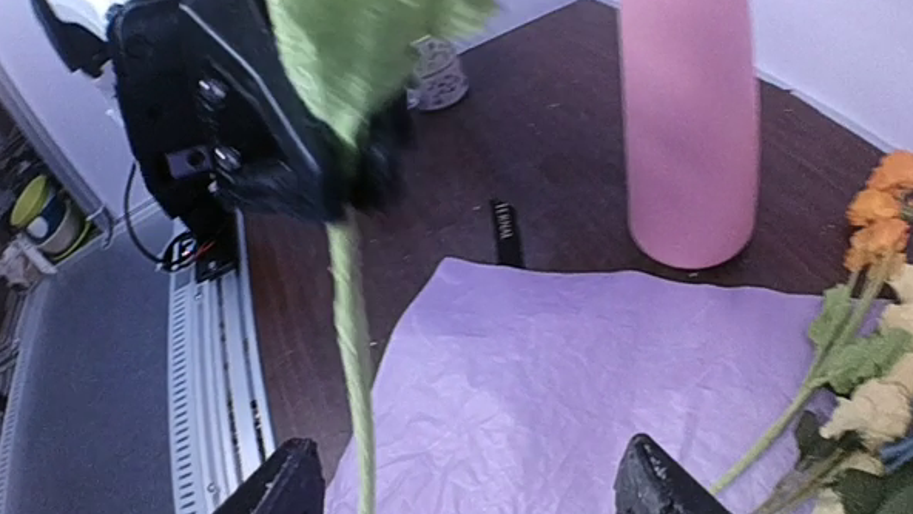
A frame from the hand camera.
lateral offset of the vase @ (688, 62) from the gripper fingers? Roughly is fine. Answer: Right by 6 in
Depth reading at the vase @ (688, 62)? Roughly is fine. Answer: Approximately 12 in
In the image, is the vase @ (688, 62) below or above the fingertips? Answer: Above
